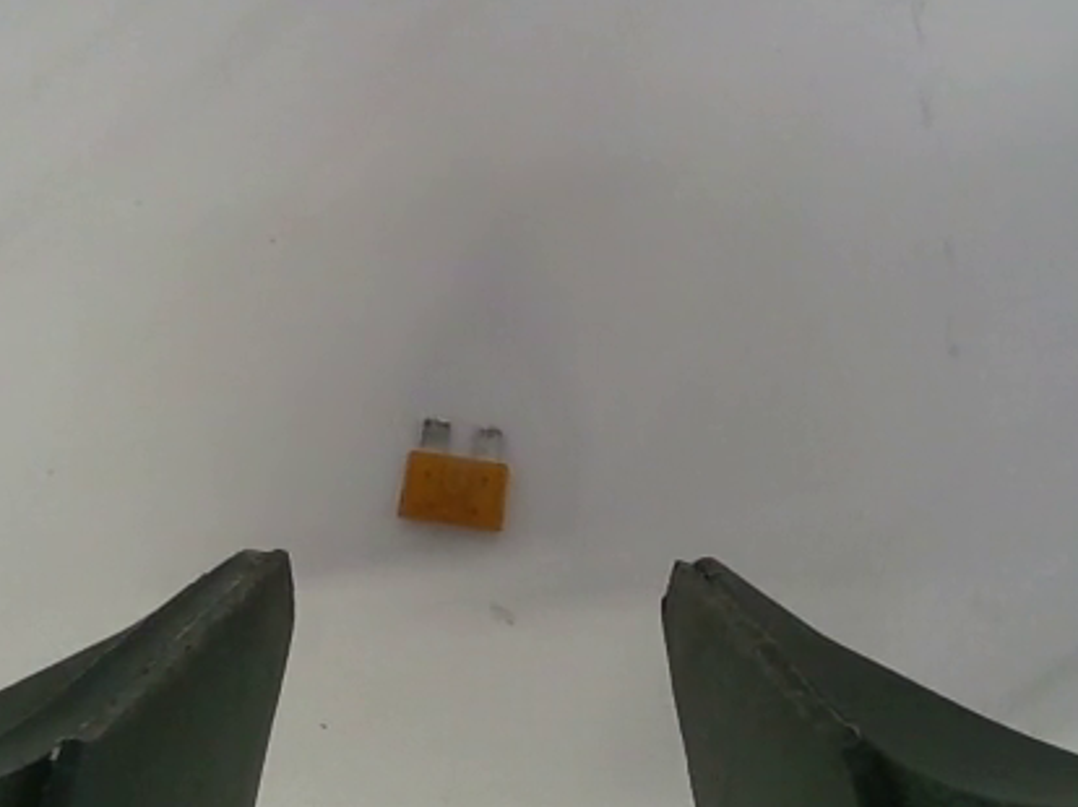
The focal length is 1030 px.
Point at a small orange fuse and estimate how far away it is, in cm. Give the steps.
Pixel: (451, 488)
Endpoints: (407, 467), (510, 483)
Apparent size = sqrt((510 - 407)**2 + (483 - 467)**2) = 104 px
True size ~ 1.9 cm
Distance = focal length * true size / apparent size = 1030 * 1.9 / 104 = 18.8 cm
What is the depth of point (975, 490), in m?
0.189
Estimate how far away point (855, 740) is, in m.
0.081
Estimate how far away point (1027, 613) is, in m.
0.188
